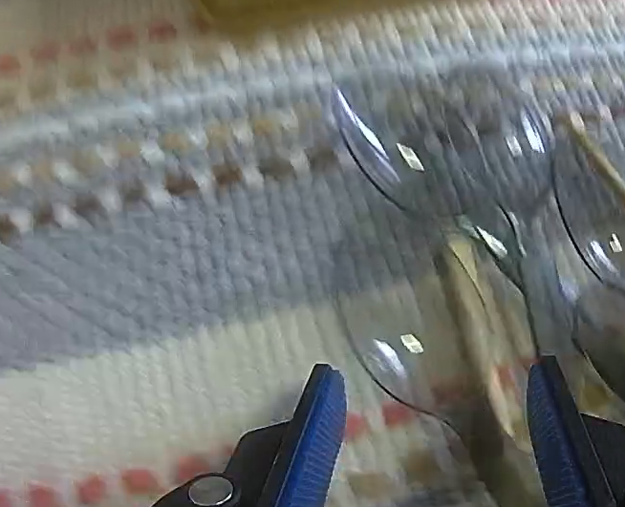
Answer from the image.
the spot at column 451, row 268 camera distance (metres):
0.151
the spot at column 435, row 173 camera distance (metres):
0.161
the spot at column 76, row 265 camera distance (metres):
0.143
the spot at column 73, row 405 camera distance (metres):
0.131
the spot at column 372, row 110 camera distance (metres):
0.167
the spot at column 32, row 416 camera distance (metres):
0.129
